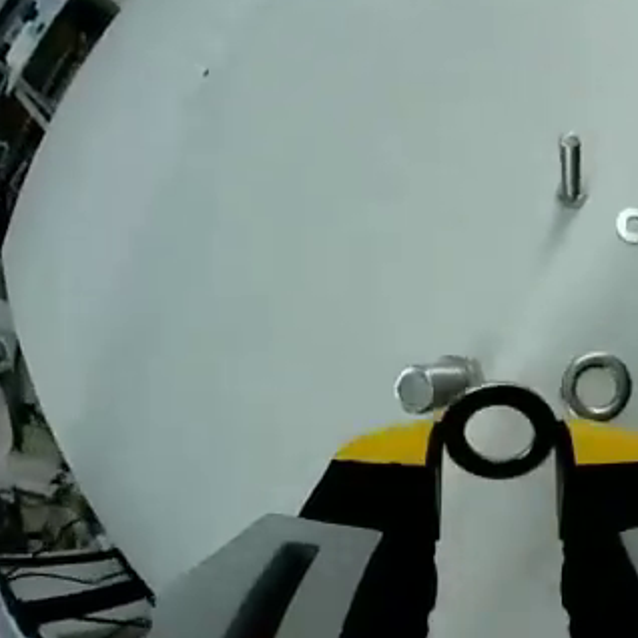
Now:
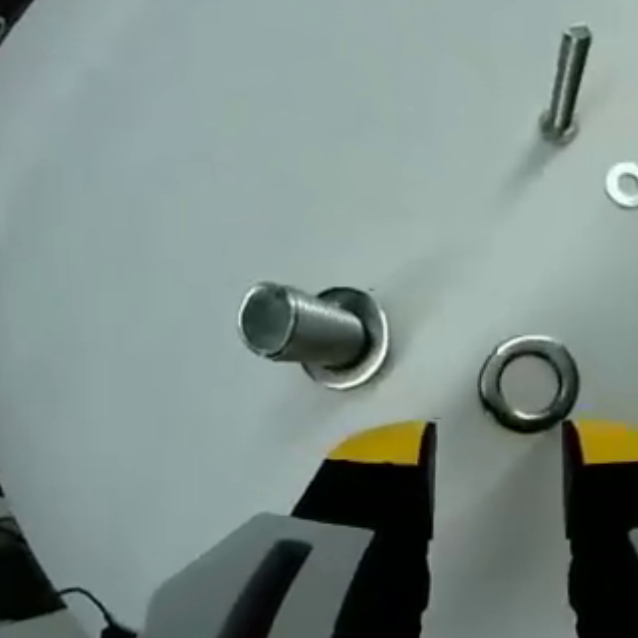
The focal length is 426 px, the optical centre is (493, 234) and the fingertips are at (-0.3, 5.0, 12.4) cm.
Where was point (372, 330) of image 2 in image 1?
[470, 376]
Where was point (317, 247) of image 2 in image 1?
[407, 326]
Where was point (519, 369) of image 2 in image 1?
[587, 379]
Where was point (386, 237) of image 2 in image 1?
[459, 309]
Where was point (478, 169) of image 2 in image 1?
[517, 242]
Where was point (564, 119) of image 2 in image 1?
[574, 189]
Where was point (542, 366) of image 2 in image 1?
[603, 373]
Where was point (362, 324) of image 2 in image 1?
[461, 372]
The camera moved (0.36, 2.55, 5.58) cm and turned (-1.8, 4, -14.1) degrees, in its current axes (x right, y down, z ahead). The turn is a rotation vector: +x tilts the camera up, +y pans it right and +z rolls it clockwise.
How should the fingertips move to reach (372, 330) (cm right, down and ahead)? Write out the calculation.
Same point in image 1: (470, 376)
Lens distortion: too large to triangulate
Depth by eye: about 14.3 cm
Right of the camera: about -4.3 cm
Down from the camera: about 3.3 cm
Offset = (right, down, depth) - fingertips = (-4.3, 3.3, 14.3) - (-0.3, 5.0, 12.4) = (-4.0, -1.7, 1.9) cm
Would closing now pinch that exact spot? no
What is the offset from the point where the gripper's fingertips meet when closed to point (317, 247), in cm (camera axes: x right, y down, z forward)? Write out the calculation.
Same point in image 1: (407, 326)
Lens distortion: too large to triangulate
Depth by eye: about 16.6 cm
Right of the camera: about -7.3 cm
Down from the camera: about 0.5 cm
Offset = (right, down, depth) - fingertips = (-7.3, 0.5, 16.6) - (-0.3, 5.0, 12.4) = (-7.0, -4.5, 4.2) cm
Would closing now pinch that exact spot? no
